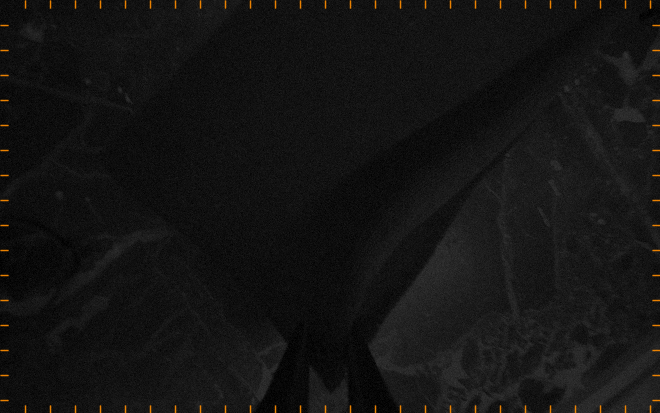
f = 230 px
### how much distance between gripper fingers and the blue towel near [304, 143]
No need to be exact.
9 centimeters

